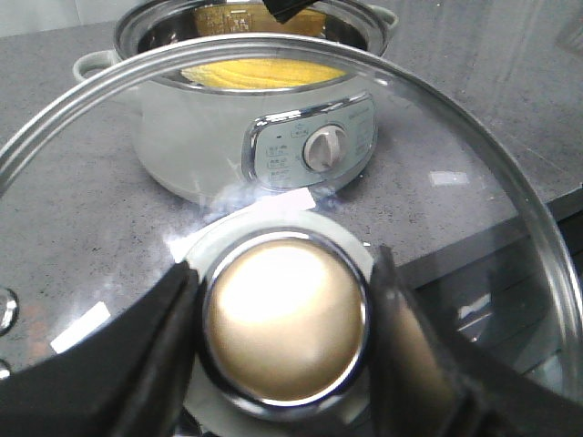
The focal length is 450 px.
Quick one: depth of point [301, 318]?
~105mm
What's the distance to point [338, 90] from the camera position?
~347mm
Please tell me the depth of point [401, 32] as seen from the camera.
~757mm
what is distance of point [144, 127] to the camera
~375mm
